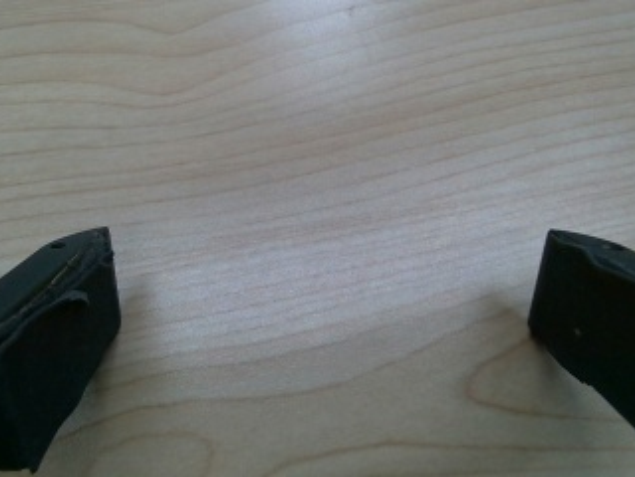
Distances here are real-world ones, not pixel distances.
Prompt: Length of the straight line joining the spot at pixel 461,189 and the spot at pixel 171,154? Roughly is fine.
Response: 8 centimeters

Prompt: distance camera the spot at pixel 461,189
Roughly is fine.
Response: 11 centimeters

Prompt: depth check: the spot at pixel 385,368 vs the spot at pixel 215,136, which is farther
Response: The spot at pixel 215,136

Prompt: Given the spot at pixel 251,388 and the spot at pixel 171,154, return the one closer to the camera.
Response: The spot at pixel 251,388

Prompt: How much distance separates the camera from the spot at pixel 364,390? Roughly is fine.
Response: 9 centimeters

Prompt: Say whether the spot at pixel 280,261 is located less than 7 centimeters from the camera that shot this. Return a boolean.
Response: False

